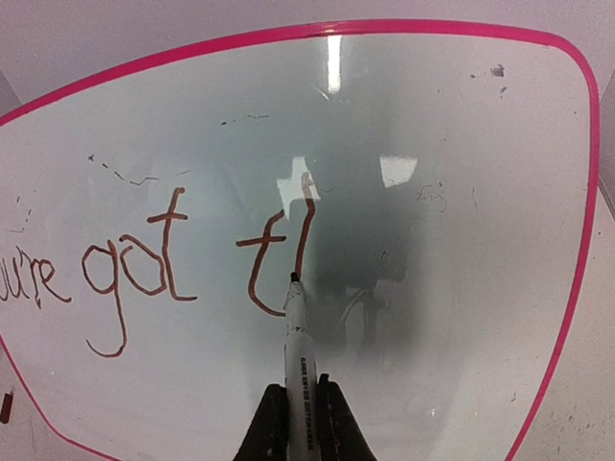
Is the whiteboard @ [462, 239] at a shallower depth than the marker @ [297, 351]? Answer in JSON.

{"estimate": false}

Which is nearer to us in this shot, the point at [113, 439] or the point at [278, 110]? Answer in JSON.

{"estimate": "point at [278, 110]"}

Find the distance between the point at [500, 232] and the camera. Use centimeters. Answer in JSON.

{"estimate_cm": 12.3}

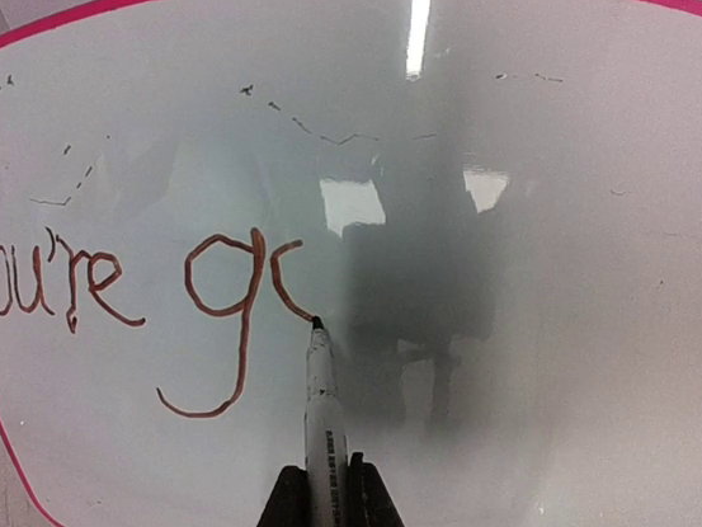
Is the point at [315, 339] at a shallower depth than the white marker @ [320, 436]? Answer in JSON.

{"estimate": false}

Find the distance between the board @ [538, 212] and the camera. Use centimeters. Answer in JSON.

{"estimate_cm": 12.0}

